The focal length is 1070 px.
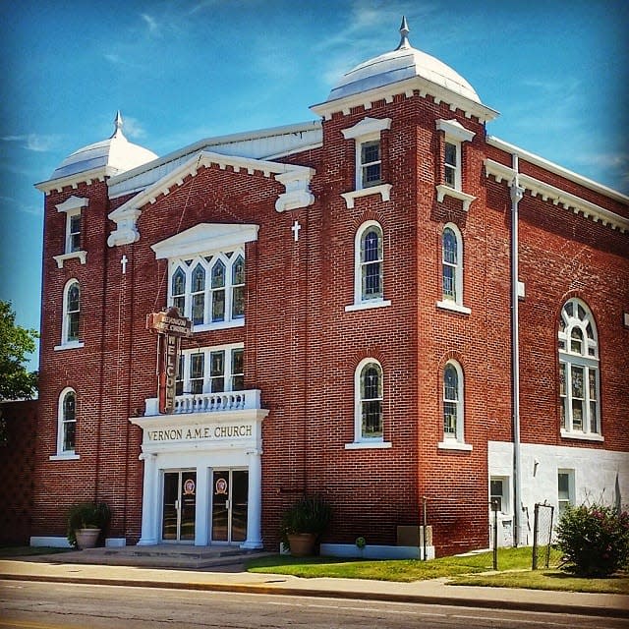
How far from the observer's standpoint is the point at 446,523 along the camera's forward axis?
25.1m

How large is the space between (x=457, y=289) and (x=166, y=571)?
9894mm

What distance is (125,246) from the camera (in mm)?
32469

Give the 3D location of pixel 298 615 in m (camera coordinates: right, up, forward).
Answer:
(-0.24, -4.43, 15.66)

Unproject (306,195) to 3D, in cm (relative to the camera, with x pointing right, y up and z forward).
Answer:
(-22, 309, 2753)

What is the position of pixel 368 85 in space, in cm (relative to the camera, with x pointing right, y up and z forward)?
(134, 574, 2664)

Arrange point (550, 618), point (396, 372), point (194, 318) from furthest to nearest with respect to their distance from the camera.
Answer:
1. point (194, 318)
2. point (396, 372)
3. point (550, 618)

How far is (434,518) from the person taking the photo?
81.4 ft

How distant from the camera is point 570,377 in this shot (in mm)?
30766

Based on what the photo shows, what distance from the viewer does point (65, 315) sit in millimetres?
33875

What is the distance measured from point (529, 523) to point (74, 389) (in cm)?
1437

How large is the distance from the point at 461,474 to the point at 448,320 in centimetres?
375

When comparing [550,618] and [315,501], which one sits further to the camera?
[315,501]

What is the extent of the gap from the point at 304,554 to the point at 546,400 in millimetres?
8592

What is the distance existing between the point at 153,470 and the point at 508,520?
9.96 m

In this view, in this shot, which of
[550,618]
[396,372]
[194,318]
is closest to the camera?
[550,618]

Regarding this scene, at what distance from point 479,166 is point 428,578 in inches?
460

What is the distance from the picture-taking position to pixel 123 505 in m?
30.8

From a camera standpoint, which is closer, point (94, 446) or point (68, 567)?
point (68, 567)

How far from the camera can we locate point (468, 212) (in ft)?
90.2

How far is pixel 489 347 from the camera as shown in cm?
2772

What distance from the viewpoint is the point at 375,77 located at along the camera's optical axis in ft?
87.1
